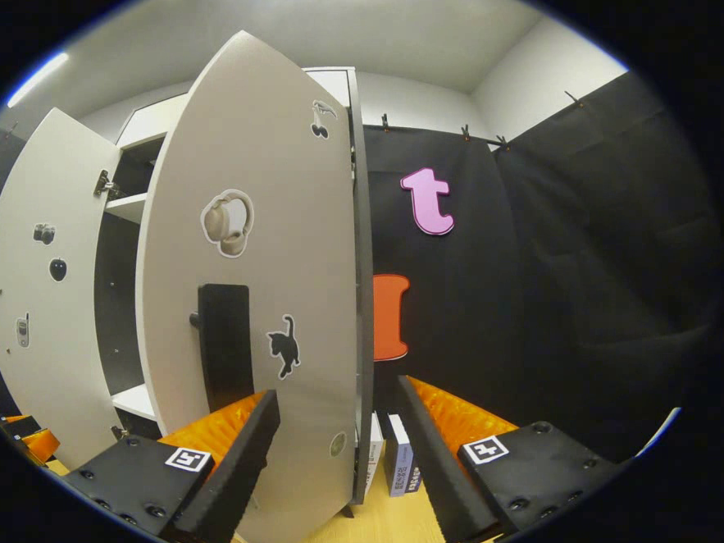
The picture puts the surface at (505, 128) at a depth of one hundred ten centimetres.
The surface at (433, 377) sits seventy-nine centimetres from the camera.
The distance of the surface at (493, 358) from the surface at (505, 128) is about one hundred thirty-one centimetres.
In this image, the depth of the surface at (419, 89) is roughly one hundred fourteen centimetres.
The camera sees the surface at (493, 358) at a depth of eighty-two centimetres.
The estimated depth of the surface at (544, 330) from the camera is seventy-six centimetres.
